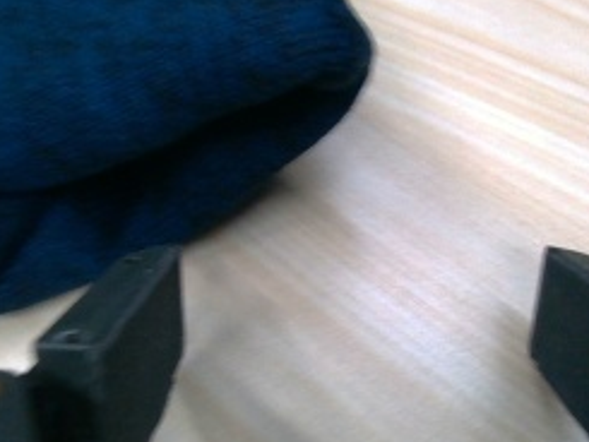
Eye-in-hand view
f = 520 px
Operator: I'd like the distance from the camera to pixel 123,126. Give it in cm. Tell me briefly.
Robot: Along the camera's viewing axis, pixel 123,126 is 10.5 centimeters out.
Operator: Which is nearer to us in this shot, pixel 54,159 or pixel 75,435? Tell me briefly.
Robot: Looking at pixel 54,159 and pixel 75,435, the camera sits closer to pixel 75,435.
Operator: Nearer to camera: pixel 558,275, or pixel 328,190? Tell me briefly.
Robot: In the depth comparison of pixel 558,275 and pixel 328,190, the closer one is pixel 558,275.
